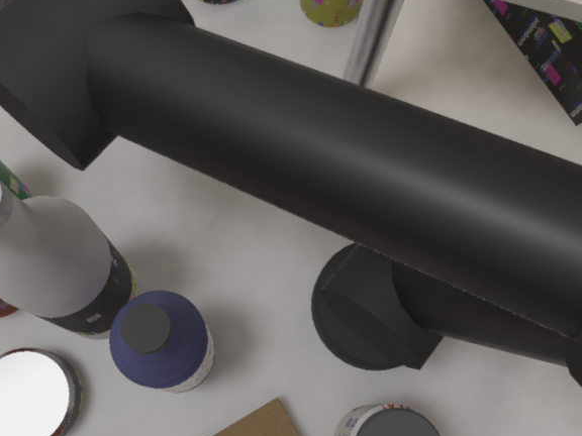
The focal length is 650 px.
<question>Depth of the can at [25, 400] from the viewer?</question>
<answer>Approximately 53.7 centimeters</answer>
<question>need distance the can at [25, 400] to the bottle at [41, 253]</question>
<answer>Approximately 22.0 centimeters</answer>
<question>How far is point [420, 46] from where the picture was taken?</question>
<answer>Approximately 49.1 centimeters</answer>
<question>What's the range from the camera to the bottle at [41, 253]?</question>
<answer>Approximately 37.6 centimeters</answer>
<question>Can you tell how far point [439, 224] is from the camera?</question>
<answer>Approximately 26.1 centimeters</answer>
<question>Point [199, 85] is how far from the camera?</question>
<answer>Approximately 29.6 centimeters</answer>
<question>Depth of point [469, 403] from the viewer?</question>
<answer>Approximately 59.5 centimeters</answer>
